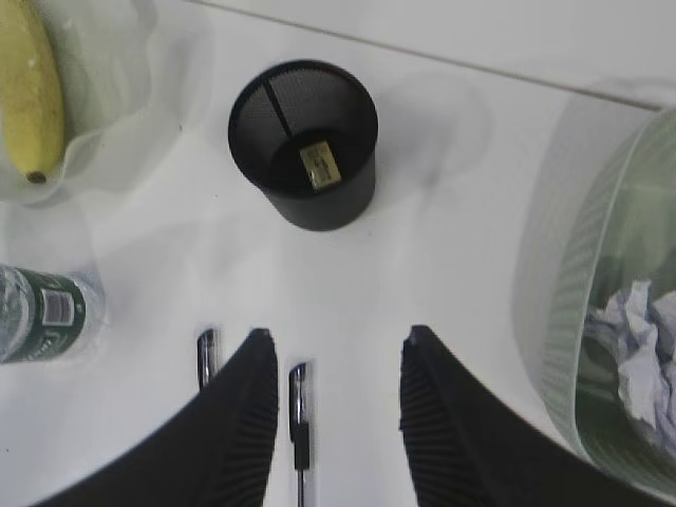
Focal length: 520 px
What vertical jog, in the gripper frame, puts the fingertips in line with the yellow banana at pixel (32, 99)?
0.6 centimetres up

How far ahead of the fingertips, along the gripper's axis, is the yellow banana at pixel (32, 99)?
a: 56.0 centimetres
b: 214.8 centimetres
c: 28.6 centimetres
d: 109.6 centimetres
c

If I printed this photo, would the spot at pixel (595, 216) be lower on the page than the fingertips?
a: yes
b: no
b

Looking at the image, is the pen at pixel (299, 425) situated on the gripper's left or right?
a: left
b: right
a

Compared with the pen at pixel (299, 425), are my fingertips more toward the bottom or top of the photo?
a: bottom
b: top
b

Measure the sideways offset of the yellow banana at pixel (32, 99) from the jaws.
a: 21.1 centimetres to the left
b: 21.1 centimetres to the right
a

